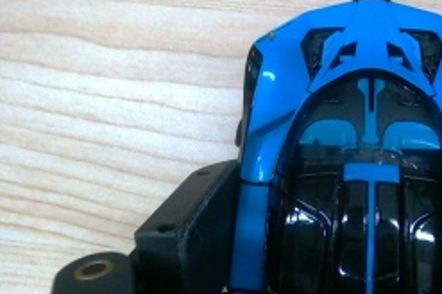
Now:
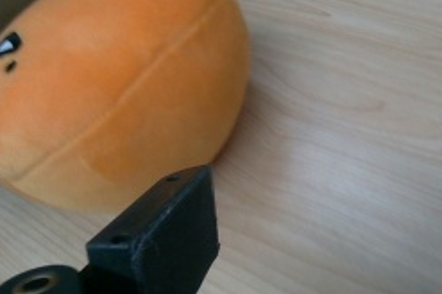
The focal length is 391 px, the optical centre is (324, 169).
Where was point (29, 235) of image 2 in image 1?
out of view
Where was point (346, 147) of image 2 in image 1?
out of view
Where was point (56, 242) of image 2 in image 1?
out of view
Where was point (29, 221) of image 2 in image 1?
out of view
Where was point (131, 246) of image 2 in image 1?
on the gripper
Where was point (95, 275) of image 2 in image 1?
on the gripper
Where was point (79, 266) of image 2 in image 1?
on the gripper
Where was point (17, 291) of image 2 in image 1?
on the gripper
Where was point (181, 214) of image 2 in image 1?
on the gripper
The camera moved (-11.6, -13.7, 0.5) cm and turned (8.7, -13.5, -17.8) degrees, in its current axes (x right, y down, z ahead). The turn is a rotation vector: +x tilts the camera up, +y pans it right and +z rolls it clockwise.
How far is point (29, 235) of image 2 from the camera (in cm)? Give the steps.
Same point in image 1: out of view, so can't triangulate
Depth by eye ~ 23.1 cm
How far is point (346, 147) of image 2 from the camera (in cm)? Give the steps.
Same point in image 1: out of view, so can't triangulate
Depth by eye ~ 22.7 cm
